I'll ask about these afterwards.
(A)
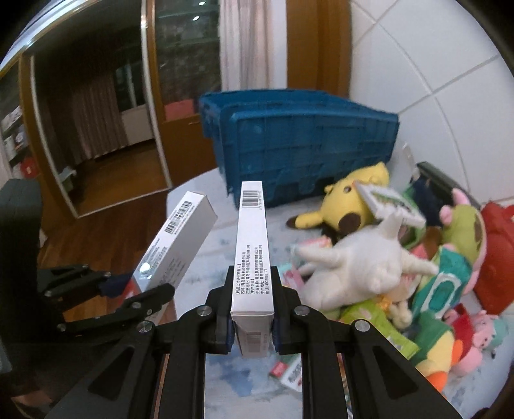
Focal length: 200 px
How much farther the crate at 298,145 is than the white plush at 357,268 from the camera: 17.9 cm.
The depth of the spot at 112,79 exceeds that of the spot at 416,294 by 184.6 cm.
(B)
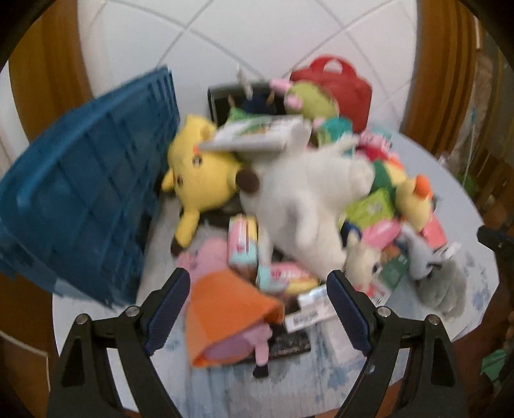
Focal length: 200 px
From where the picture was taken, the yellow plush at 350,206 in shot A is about 38.9 cm away.
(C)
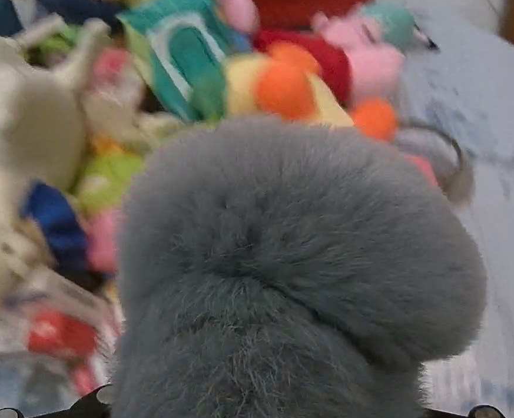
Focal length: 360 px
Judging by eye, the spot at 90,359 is 19.8 cm from the camera.
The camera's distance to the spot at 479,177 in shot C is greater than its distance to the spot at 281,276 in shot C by 22.6 cm.
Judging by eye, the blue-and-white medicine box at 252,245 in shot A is 10.7 cm from the camera.
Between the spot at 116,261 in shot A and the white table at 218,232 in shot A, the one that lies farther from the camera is the spot at 116,261 in shot A.
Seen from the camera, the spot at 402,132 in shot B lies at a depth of 80.1 cm.
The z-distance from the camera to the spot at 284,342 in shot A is 6.3 cm.
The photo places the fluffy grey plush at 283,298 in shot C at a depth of 6.0 cm.
